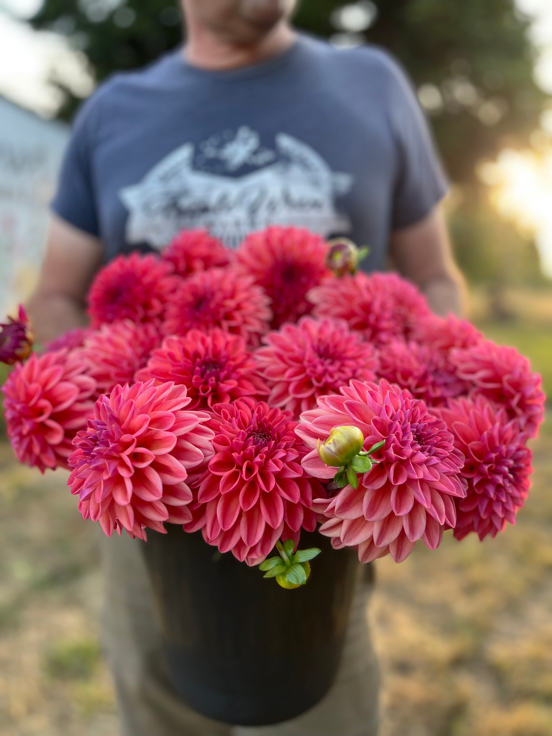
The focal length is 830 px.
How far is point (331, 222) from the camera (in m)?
1.161
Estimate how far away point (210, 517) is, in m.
0.693
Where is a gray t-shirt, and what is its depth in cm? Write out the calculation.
Position in the image: (252, 150)
Endpoints: (64, 162), (429, 141)
Size in the image = √((429 - 64)² + (162 - 141)²) = 366 px
Actual size ≈ 52.2 cm
Distance from the camera = focal length × actual size / size in the image = 830 × 52.2 / 366 = 118.4 cm
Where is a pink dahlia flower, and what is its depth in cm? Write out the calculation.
Position in the image: (394, 479)
Endpoints: (358, 382), (410, 551)
Size in the image = √((410 - 358)² + (551 - 382)²) = 177 px
Actual size ≈ 14.7 cm
Distance from the camera = focal length × actual size / size in the image = 830 × 14.7 / 177 = 68.9 cm
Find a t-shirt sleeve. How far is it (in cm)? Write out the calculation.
Position in the image: (412, 154)
Endpoints: (397, 64), (421, 218)
Size in the image = √((421 - 397)² + (218 - 64)²) = 156 px
Actual size ≈ 23.3 cm
Distance from the camera = focal length × actual size / size in the image = 830 × 23.3 / 156 = 124.0 cm
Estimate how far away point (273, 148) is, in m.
1.165
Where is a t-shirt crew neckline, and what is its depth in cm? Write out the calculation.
Position in the image: (241, 71)
Endpoints: (180, 71), (300, 53)
Size in the image = √((300 - 180)² + (71 - 53)²) = 121 px
Actual size ≈ 17.6 cm
Distance from the camera = focal length × actual size / size in the image = 830 × 17.6 / 121 = 120.7 cm
